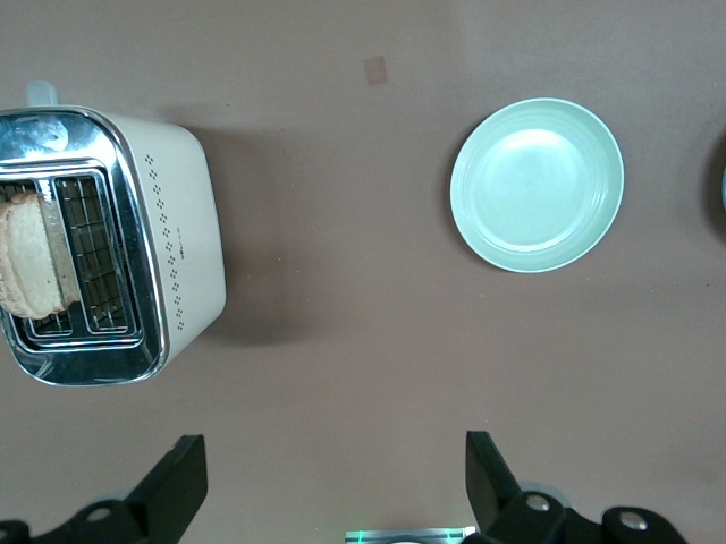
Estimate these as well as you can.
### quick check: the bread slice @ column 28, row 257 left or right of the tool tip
Looks like left.

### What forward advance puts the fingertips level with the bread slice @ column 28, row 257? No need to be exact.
Something like 19 centimetres.

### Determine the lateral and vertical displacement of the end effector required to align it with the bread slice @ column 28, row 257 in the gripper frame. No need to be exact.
You'd move 26 centimetres left and 6 centimetres up.

